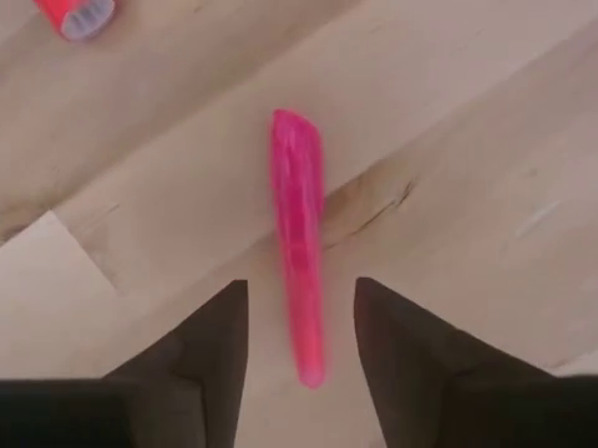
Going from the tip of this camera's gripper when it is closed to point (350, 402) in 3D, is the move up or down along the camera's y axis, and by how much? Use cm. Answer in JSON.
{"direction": "down", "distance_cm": 4.4}

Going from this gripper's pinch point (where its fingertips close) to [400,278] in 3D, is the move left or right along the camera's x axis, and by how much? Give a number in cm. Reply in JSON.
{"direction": "right", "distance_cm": 3.1}

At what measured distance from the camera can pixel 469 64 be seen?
11.9 cm

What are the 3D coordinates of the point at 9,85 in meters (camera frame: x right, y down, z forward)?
(-0.088, -0.042, 0.115)

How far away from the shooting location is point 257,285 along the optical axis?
0.433 feet

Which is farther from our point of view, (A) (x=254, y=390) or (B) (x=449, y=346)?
(A) (x=254, y=390)

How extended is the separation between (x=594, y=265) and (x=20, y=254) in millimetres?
187

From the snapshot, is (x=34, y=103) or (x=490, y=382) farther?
(x=34, y=103)

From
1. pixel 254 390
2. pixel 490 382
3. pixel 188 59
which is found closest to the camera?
pixel 490 382

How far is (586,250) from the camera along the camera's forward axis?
13.4 cm

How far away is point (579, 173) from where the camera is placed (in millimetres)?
128

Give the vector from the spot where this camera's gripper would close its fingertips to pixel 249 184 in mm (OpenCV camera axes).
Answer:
(-17, -31, 15)

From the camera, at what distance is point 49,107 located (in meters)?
0.117

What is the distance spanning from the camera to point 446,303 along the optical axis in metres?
0.136

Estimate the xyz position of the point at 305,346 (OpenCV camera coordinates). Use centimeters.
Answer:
(0.2, 3.9, 13.0)

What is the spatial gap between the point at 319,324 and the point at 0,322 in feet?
0.363

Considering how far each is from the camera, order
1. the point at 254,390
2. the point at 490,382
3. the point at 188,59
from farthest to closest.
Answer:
1. the point at 254,390
2. the point at 188,59
3. the point at 490,382

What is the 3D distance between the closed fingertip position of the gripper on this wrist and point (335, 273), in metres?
0.025

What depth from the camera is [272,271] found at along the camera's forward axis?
131mm

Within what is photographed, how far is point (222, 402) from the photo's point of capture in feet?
0.222

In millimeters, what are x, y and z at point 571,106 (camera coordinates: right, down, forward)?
(79, -34, 124)

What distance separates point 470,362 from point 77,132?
4.72 inches

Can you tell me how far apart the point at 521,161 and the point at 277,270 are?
81mm

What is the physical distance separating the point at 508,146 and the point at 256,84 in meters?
0.078

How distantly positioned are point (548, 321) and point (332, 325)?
72 mm

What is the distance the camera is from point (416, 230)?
13.0cm

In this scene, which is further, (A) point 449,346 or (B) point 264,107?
(B) point 264,107
